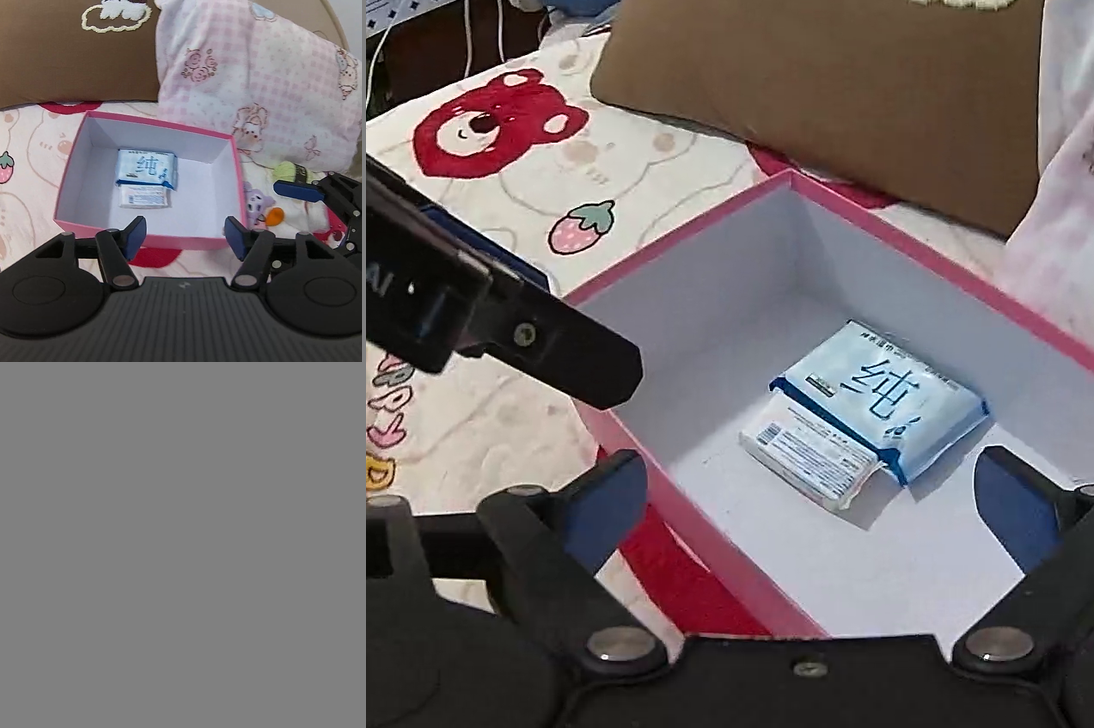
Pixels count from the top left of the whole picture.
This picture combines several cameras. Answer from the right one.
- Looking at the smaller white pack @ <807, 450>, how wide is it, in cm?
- about 4 centimetres
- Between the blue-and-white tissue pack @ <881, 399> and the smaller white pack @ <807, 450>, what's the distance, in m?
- about 0.06 metres
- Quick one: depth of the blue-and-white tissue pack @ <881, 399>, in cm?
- about 41 centimetres
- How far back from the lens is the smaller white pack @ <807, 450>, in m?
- about 0.38 metres
